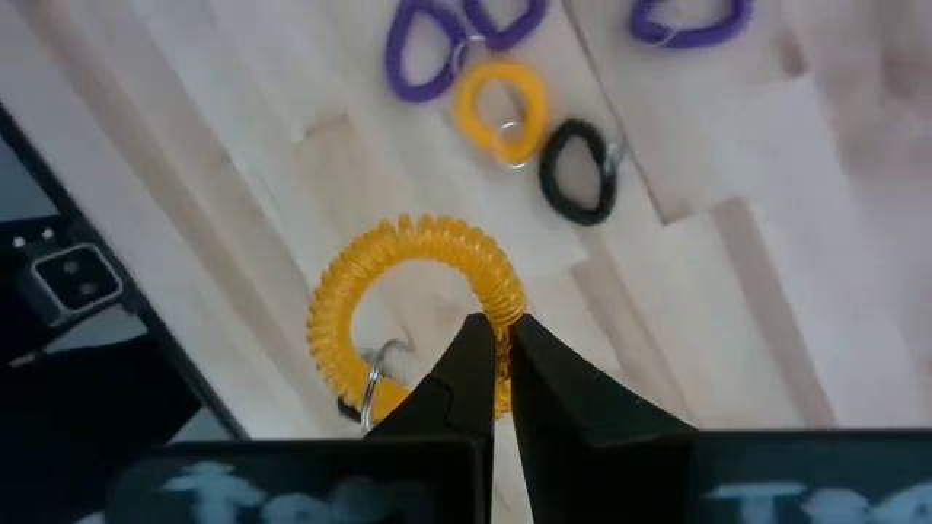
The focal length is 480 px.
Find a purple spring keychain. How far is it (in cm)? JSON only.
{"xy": [503, 38], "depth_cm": 24.5}
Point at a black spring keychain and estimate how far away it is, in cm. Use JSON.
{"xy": [574, 128], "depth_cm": 25.3}
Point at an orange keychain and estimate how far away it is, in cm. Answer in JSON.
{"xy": [513, 152], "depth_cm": 26.6}
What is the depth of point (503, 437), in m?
0.339
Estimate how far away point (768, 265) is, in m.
0.258
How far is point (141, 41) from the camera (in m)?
0.294
